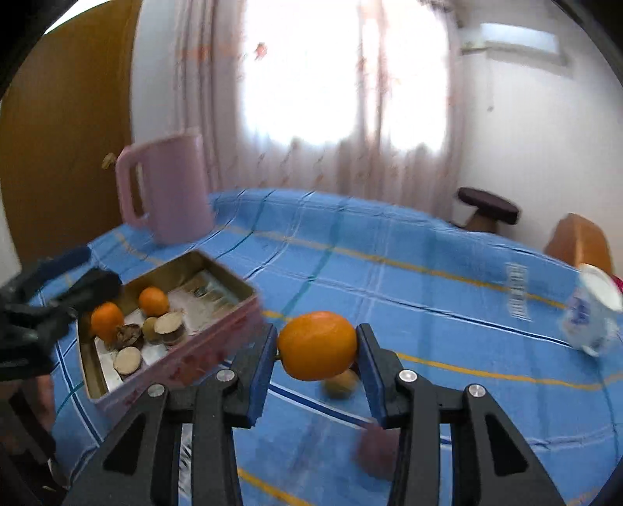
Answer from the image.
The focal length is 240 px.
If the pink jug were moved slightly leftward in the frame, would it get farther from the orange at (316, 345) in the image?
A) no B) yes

B) yes

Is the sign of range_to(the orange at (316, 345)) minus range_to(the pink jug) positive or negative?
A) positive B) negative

B) negative

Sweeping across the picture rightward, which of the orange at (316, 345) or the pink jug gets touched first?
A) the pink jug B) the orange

A) the pink jug

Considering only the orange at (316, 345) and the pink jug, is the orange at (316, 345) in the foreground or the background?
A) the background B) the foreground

B) the foreground

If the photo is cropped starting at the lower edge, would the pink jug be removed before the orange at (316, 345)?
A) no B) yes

A) no

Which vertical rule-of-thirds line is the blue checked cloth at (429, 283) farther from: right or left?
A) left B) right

A) left

